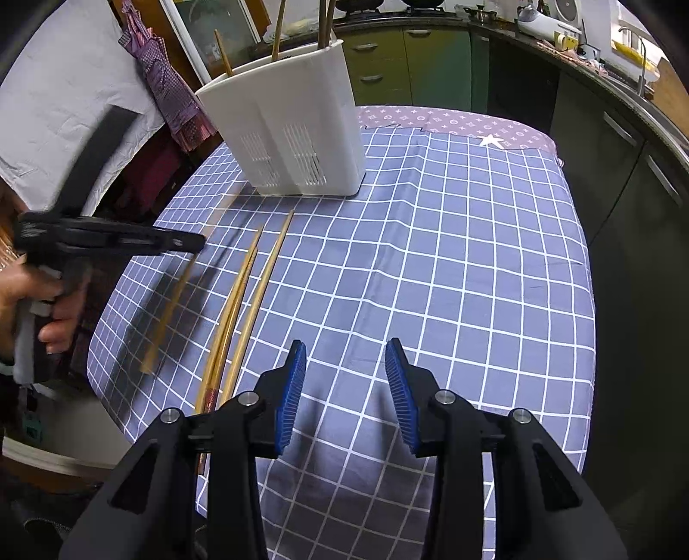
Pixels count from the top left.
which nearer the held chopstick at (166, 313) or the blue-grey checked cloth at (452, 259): the blue-grey checked cloth
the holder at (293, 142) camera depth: 22.2 centimetres
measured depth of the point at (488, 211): 22.6 centimetres
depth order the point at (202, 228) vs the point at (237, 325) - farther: the point at (202, 228)
